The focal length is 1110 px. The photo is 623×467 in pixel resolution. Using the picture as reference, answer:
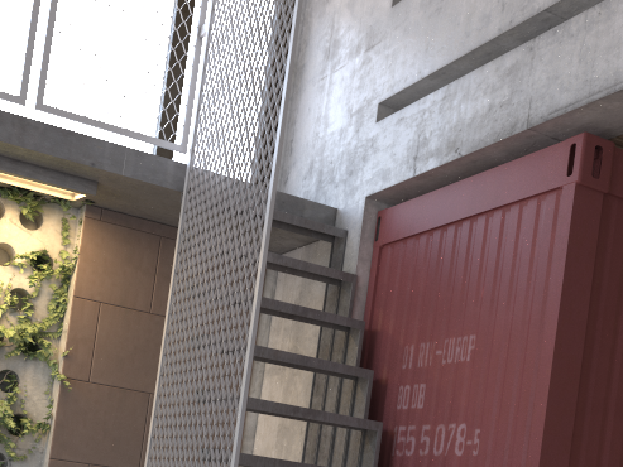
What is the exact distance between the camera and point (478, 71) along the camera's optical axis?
581 cm

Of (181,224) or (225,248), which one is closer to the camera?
(225,248)

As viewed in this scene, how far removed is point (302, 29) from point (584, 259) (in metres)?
3.84

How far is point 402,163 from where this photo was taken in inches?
250

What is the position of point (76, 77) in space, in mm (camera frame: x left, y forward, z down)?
(1456, 7527, -933)

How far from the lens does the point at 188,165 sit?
6.47 metres

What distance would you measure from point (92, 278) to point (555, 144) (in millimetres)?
3197

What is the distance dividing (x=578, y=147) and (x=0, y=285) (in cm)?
375

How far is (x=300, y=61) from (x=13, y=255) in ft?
7.88

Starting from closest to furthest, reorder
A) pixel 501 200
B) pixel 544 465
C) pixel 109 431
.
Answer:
pixel 544 465 < pixel 501 200 < pixel 109 431

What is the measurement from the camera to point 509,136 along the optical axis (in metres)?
5.39

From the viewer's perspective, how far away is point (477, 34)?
5.92m

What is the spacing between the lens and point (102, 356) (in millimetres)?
7048

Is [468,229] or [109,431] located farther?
[109,431]

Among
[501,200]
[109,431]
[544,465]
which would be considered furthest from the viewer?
[109,431]

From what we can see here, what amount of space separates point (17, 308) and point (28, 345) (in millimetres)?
314

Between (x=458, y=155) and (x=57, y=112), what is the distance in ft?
7.13

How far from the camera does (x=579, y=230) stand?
4.94 meters

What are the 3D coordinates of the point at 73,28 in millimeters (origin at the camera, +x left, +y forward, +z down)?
(1465, 7578, -1231)

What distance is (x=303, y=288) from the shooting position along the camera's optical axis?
284 inches

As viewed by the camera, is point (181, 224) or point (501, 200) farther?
point (181, 224)

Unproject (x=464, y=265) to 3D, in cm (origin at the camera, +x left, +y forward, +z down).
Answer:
(-77, 569, 16)

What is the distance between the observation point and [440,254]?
19.5 ft
